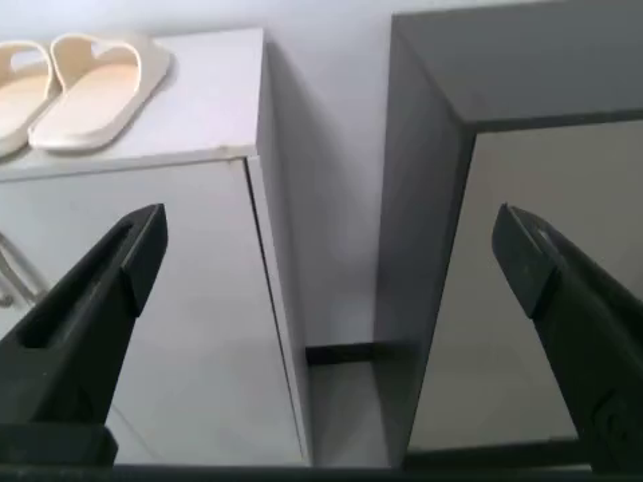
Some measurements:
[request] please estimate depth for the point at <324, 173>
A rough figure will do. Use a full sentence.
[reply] The point at <324, 173> appears at a camera distance of 74 centimeters.
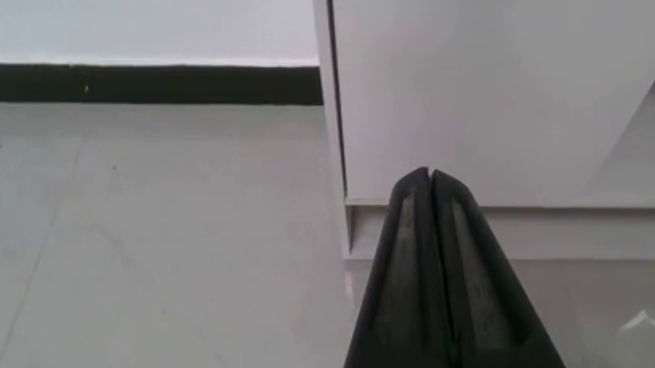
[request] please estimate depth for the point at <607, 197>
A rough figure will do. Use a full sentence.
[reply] The point at <607, 197> appears at a camera distance of 55 centimeters.
